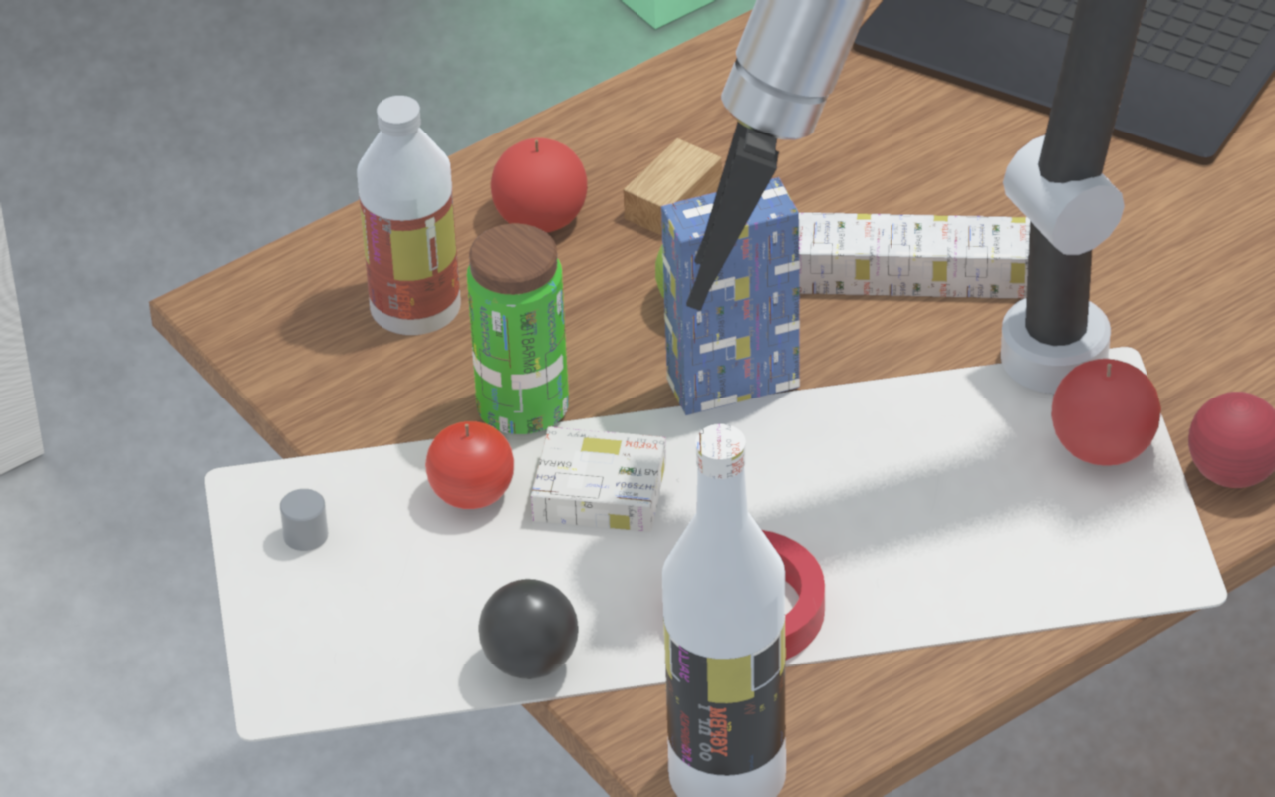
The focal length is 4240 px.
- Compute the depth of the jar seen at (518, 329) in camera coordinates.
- around 2.92 metres
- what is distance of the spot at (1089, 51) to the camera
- around 2.83 metres
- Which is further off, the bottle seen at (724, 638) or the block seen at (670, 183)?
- the block
